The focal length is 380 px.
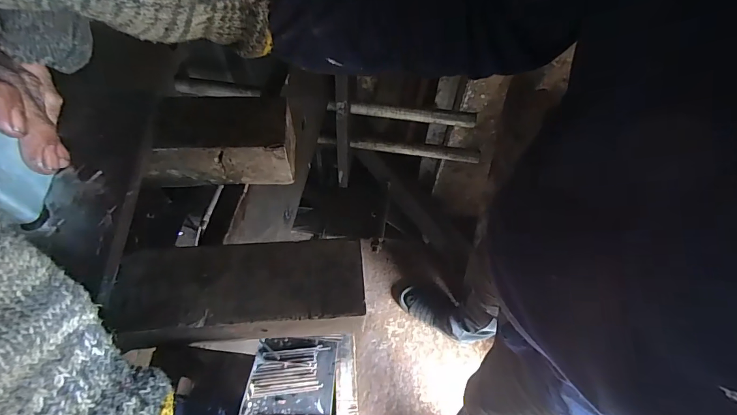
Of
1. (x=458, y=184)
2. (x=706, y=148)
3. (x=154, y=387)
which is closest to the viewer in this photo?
(x=154, y=387)

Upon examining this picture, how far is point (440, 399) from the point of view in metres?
1.13

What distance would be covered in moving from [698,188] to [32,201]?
0.50 meters

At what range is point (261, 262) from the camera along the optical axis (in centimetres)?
22.8

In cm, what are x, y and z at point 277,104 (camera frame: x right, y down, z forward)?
(-6.8, -7.7, 28.6)

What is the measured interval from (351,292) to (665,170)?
31.9 cm

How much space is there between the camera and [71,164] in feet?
0.79

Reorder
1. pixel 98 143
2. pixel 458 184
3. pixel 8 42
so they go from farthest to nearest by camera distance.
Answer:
pixel 458 184 → pixel 98 143 → pixel 8 42

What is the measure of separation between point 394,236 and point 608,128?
94.0cm

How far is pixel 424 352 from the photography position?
1185mm

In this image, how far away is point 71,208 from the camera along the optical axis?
22.9 cm

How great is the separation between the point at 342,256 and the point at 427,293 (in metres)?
1.06

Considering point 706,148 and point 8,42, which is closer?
point 8,42

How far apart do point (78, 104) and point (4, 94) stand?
71 millimetres

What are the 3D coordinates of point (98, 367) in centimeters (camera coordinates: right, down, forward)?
(-9.4, 5.6, 13.3)

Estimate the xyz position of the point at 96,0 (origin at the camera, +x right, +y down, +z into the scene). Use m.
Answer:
(-0.124, -0.094, 0.175)

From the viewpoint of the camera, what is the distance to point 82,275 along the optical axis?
0.21 meters

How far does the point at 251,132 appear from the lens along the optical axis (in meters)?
0.27

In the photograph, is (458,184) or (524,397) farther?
(458,184)

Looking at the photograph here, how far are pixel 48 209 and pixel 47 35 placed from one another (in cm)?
9.8

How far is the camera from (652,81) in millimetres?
335

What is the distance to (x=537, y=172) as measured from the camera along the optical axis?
389 mm

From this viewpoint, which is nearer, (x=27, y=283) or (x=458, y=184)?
(x=27, y=283)
